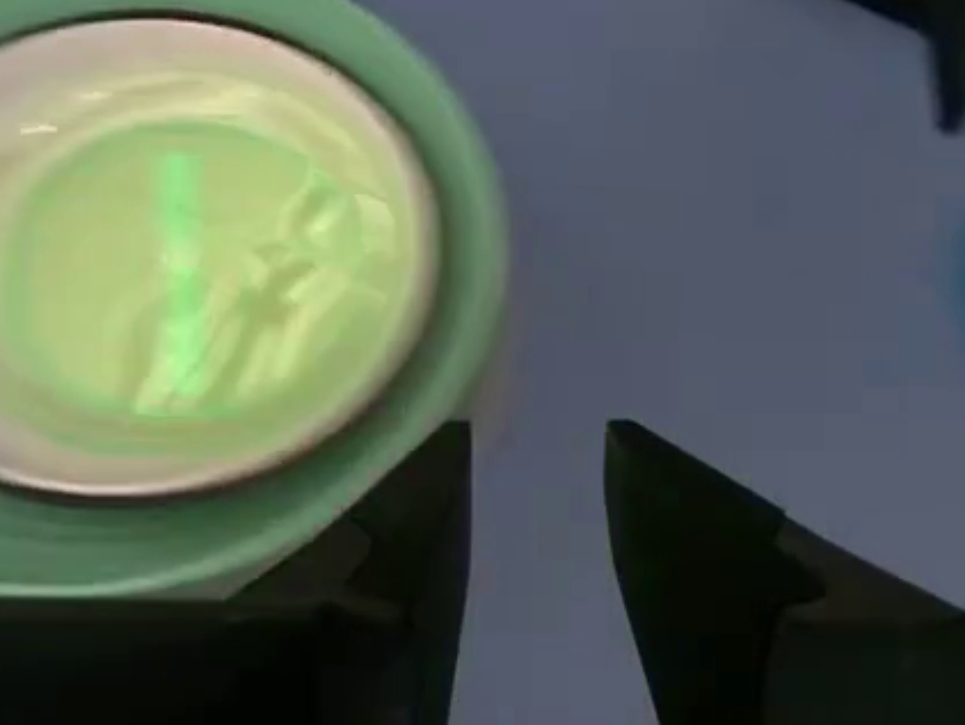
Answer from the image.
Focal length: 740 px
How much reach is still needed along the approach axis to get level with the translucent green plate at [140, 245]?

15.4 centimeters.

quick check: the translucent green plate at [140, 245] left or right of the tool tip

Left.

